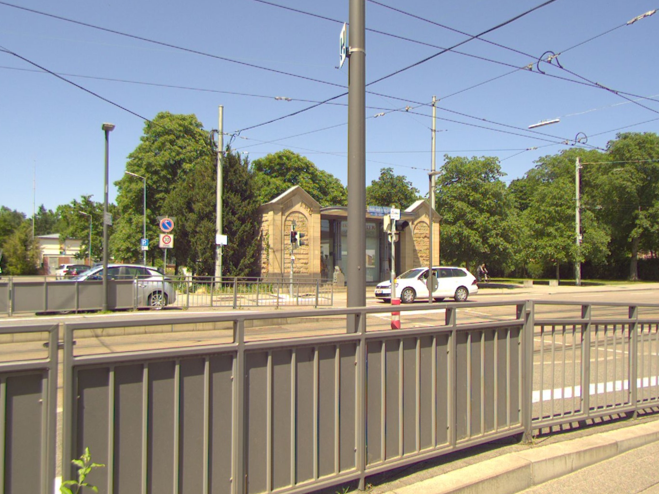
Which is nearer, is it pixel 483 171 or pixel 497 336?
pixel 497 336

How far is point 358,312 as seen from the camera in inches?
540

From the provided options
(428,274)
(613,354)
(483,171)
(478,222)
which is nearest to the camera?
(613,354)

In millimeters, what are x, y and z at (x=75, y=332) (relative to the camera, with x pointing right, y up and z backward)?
(-5082, -1654, -9140)

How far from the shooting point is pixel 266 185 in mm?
42780

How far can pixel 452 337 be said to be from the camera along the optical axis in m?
9.56

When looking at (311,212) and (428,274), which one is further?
(311,212)

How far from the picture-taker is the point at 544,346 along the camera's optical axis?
28.6ft

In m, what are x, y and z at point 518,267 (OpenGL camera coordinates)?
(24.57, -2.61, -62.97)

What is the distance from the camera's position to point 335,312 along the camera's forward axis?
13318mm

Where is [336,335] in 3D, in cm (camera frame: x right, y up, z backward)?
(14, -177, -973)

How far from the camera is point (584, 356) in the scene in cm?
744

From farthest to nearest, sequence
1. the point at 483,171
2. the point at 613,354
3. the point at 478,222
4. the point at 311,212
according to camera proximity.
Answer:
the point at 483,171, the point at 478,222, the point at 311,212, the point at 613,354

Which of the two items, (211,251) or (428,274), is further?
(211,251)

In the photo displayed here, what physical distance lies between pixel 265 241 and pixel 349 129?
2181 centimetres

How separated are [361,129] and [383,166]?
3985cm

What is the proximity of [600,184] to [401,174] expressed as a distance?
1962cm

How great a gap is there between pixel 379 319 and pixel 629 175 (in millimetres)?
41963

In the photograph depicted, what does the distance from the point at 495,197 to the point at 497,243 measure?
10.8 ft

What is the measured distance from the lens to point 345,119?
272 centimetres

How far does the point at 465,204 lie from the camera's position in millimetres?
34152

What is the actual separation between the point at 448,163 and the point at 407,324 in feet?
81.8

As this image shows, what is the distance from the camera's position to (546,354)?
7.89m
